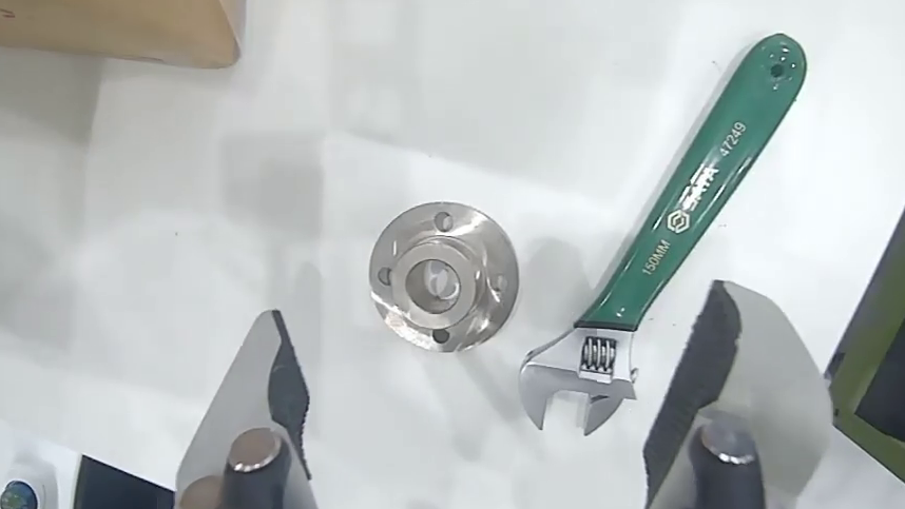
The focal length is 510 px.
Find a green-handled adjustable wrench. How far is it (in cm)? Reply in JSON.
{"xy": [590, 361], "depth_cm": 18.5}
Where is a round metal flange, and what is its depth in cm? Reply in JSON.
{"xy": [444, 269], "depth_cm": 18.6}
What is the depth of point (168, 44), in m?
0.155
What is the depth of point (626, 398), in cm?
19.4
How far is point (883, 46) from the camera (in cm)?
15.7
